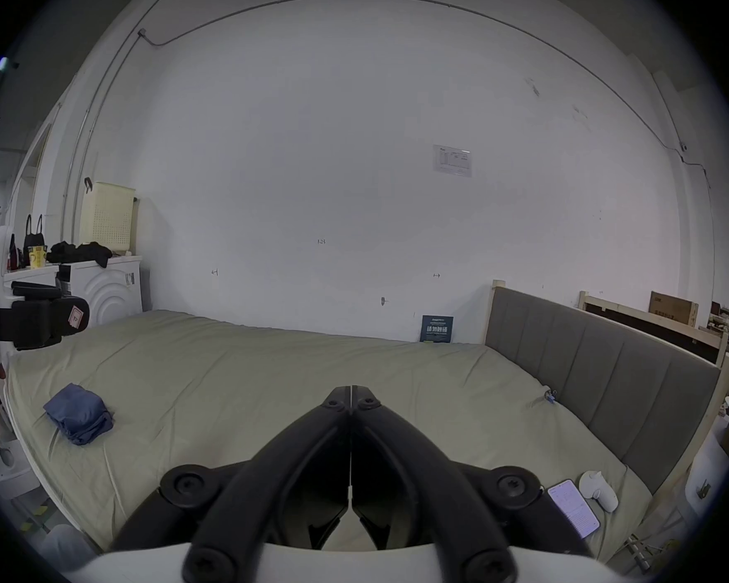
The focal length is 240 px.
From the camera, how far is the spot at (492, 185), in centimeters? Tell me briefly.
In this image, the depth of the spot at (492, 185) is roughly 112.5cm.
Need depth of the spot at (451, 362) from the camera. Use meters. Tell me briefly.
Seen from the camera, the spot at (451, 362) lies at a depth of 0.896m.
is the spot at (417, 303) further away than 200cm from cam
No
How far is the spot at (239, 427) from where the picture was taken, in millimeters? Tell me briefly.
In camera coordinates, the spot at (239, 427) has a depth of 439mm.
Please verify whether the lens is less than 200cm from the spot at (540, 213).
Yes
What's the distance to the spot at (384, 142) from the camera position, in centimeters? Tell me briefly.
The distance between the lens and the spot at (384, 142) is 110.2cm.
